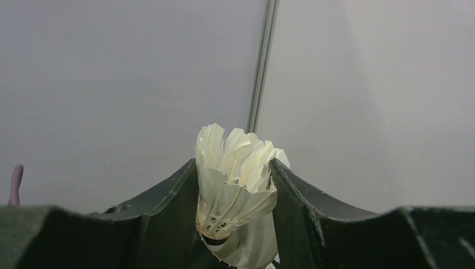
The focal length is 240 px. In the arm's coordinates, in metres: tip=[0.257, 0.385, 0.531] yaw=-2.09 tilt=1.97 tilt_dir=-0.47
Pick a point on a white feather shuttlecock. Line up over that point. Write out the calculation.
White feather shuttlecock: at (238, 193)
Spot straight below the gripper: (232, 171)
Gap right in the image ≈ 0.003 m
Gap up in the image ≈ -0.020 m
Image right, in the arm's axes = (cos(yaw), sin(yaw)) = (cos(-2.09), sin(-2.09)) = (-0.496, -0.868)
Image up, in the arm's axes = (-sin(yaw), cos(yaw)) = (0.868, -0.496)
Move = gap right × image right + gap up × image up = 0.003 × (-0.496, -0.868) + (-0.020) × (0.868, -0.496) = (-0.019, 0.007) m
New position = tip + move = (0.257, 0.385) + (-0.019, 0.007) = (0.238, 0.392) m
Length of the move = √((-0.019)² + 0.007²) = 0.02025 m
Lined up before the move (within 0.02 m)? 0.02025 ≥ 0.02, so no
